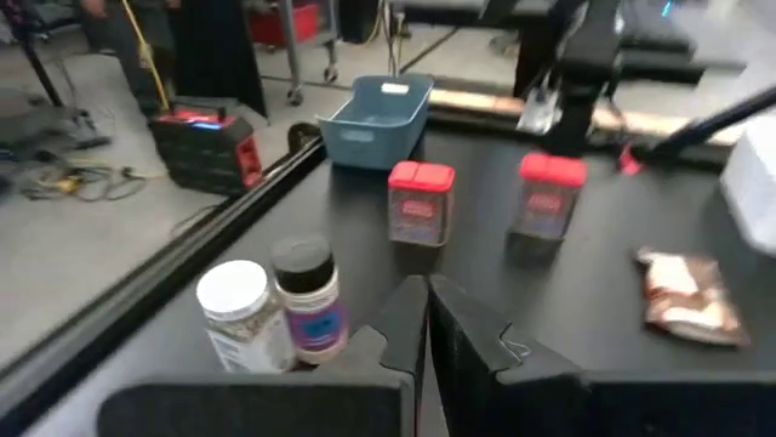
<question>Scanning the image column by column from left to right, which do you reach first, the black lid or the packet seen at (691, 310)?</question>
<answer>The black lid</answer>
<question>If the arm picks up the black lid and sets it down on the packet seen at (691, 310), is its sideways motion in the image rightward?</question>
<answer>Yes</answer>
